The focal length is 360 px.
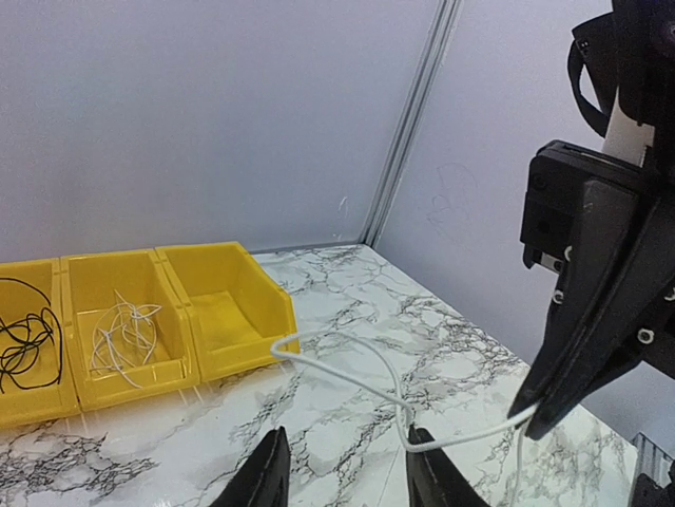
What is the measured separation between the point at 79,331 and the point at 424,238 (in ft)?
2.14

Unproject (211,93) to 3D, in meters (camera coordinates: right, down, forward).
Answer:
(-0.192, -0.242, 0.454)

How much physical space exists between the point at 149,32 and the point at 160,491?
0.51 metres

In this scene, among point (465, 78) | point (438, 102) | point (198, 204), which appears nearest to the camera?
point (198, 204)

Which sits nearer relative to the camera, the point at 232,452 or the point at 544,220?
the point at 544,220

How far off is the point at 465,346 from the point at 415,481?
50.5cm

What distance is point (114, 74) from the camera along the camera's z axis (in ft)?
1.15

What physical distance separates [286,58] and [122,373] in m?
0.49

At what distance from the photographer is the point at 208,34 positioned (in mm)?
401

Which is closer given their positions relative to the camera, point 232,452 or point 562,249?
point 562,249

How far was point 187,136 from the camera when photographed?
0.47m

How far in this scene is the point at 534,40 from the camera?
1.680ft

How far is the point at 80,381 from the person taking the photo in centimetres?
23.4

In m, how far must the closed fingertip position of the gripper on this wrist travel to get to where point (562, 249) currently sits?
0.12

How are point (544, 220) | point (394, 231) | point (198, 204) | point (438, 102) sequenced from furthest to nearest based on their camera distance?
point (394, 231) → point (438, 102) → point (198, 204) → point (544, 220)

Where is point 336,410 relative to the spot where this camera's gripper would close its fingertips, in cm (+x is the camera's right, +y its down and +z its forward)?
(-0.9, 11.0, 27.4)

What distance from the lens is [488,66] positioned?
23.25 inches

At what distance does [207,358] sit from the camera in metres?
0.32

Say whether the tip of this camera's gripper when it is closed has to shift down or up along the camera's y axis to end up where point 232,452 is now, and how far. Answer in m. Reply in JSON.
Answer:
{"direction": "down", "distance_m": 0.122}

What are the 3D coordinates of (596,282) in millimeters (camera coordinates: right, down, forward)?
(69, 6, 80)

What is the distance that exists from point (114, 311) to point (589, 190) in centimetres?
47.1

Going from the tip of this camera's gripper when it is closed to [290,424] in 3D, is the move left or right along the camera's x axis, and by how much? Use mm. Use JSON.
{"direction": "left", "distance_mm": 55}

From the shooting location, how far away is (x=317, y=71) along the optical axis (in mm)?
546

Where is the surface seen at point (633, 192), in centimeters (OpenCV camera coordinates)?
(9.4, -2.2, 8.8)

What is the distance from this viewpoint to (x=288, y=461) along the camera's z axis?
96mm

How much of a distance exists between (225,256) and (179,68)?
0.27 m
